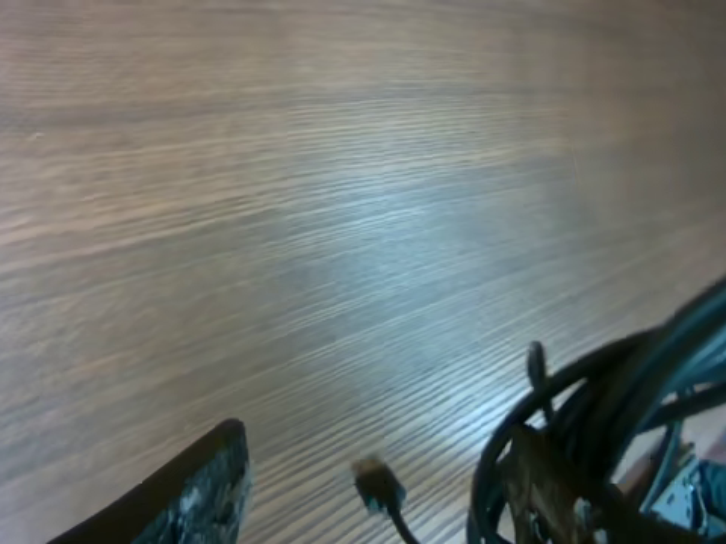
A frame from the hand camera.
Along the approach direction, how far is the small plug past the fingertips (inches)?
About 5.6 inches.

